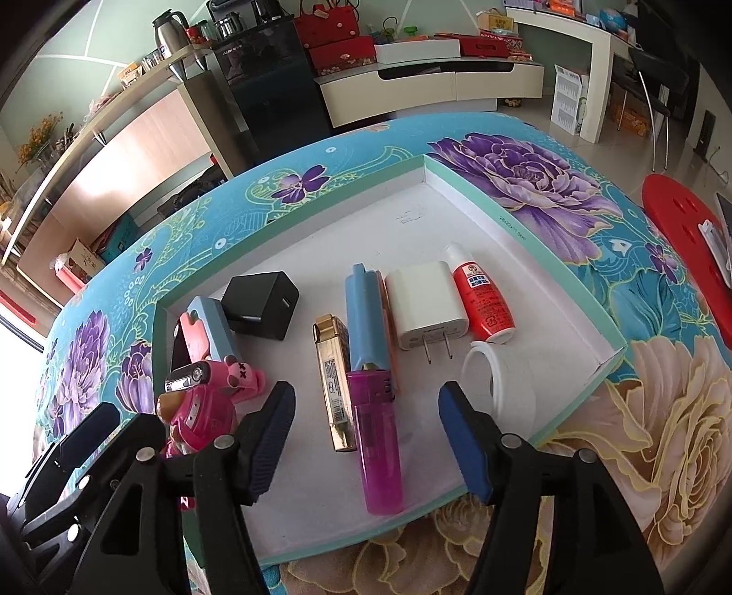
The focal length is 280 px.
In the actual world, the purple lighter at pixel (378,440) is how far from the box lid at pixel (436,221)?
(A) 18 cm
(B) 10 cm
-> (A) 18 cm
Now determine: the white charger at pixel (426,305) or the purple lighter at pixel (378,440), which is farther from the camera?
(A) the purple lighter
(B) the white charger
-> (B) the white charger
Report the point-to-point distance between the spot at pixel (549,520) and the white charger at pixel (426,305).
(A) 32 cm
(B) 15 cm
(C) 68 cm
-> (B) 15 cm
Estimate how far the spot at pixel (195,366) lies from the spot at pixel (389,537) in the physical scene.
(A) 3 cm
(B) 15 cm
(C) 7 cm
-> (B) 15 cm
For this image, determine the depth of the box lid at pixel (436,221).
(A) 11 cm
(B) 85 cm
(C) 43 cm
(D) 22 cm
-> (D) 22 cm
Find the distance between the spot at pixel (148,434) and the spot at pixel (127,328).
(A) 48 cm
(B) 25 cm
-> (B) 25 cm
